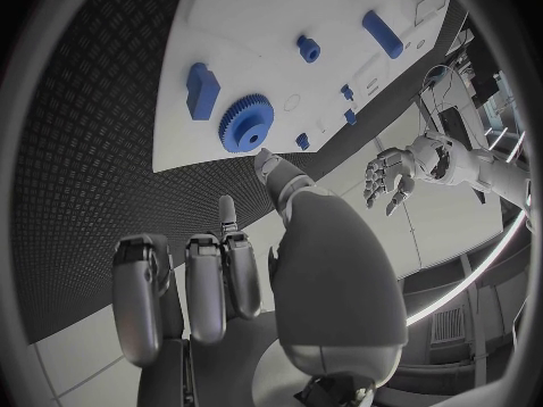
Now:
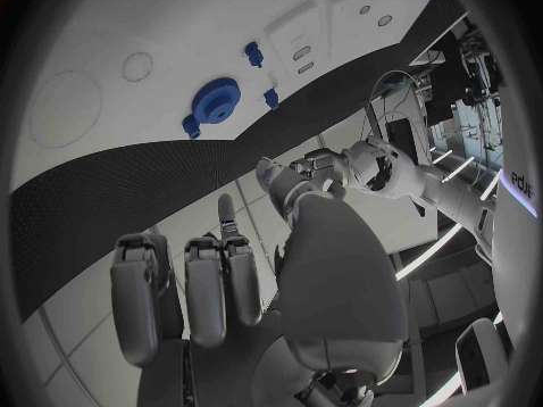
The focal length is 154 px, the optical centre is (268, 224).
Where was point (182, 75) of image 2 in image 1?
[308, 106]
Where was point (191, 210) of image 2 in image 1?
[262, 223]
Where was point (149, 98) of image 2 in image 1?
[287, 120]
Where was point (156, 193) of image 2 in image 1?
[251, 200]
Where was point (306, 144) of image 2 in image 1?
[365, 150]
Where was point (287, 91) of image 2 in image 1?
[359, 108]
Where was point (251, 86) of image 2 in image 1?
[339, 110]
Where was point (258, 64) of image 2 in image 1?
[351, 97]
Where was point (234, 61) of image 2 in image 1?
[334, 96]
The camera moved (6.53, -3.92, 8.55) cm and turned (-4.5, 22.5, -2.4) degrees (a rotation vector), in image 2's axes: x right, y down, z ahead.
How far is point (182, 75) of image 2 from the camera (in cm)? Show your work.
Same point in image 1: (308, 106)
Lens distortion: too large to triangulate
Depth by eye ~ 10.1 cm
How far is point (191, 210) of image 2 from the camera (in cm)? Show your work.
Same point in image 1: (262, 223)
Lens distortion: too large to triangulate
Depth by eye ~ 124.6 cm
